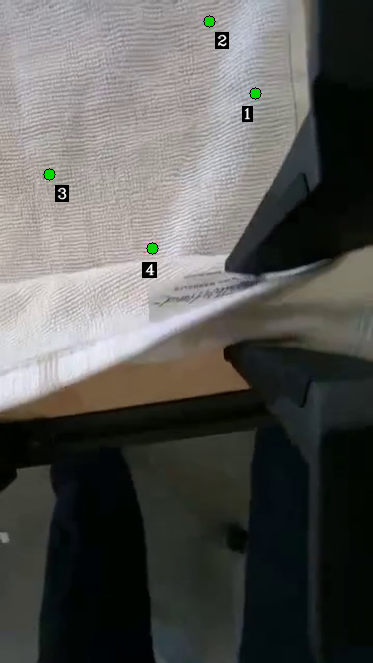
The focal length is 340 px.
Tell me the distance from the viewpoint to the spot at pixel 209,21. Approx. 13.6 cm
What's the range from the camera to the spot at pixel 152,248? Approx. 14.3 cm
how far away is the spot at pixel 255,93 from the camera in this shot Approx. 13.9 cm
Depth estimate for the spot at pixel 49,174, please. Approx. 15.1 cm
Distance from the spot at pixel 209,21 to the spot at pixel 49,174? Approx. 9.2 cm
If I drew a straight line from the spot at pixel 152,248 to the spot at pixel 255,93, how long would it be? Approx. 7.7 cm
